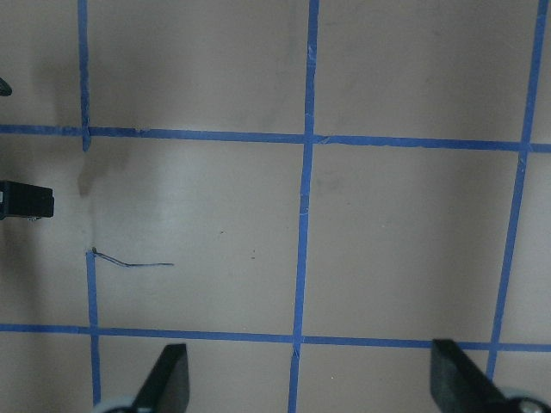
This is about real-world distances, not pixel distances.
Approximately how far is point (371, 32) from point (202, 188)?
0.249 metres

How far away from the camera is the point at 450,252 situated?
468 mm

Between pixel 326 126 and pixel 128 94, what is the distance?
0.720 ft

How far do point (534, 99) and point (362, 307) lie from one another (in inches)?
11.85

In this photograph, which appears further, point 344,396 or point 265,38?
point 344,396

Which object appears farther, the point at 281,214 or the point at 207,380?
the point at 207,380

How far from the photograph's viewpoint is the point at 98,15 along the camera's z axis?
423mm

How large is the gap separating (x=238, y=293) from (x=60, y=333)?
0.227m

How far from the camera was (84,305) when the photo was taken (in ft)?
1.587

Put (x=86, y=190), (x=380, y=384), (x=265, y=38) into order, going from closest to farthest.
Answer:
(x=265, y=38) → (x=86, y=190) → (x=380, y=384)

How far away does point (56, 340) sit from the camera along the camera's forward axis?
19.41 inches

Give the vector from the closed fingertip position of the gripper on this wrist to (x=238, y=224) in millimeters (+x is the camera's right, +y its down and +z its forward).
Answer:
(-56, -37, 303)

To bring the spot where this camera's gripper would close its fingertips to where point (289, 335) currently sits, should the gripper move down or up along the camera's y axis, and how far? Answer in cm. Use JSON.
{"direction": "down", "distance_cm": 9.9}

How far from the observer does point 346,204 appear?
45.8cm

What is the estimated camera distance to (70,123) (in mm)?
444

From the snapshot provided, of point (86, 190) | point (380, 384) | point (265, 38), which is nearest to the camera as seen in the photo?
point (265, 38)

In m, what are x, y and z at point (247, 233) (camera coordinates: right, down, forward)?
(-0.035, 0.032, 0.466)

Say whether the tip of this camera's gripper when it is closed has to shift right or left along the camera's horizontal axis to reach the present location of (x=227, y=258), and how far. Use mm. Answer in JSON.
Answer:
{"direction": "left", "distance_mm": 70}

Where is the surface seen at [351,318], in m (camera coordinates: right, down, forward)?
(0.090, 0.136, 0.484)

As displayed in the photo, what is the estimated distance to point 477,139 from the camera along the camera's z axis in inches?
17.45

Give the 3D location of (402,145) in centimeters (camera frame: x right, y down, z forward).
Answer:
(13.9, -6.8, 44.5)

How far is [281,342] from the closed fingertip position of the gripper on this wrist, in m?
0.348

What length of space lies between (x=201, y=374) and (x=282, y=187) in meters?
0.257

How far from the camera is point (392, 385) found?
500 millimetres

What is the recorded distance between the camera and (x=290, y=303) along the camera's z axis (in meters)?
0.481

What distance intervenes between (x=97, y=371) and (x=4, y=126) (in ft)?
1.021

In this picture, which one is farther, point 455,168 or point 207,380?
point 207,380
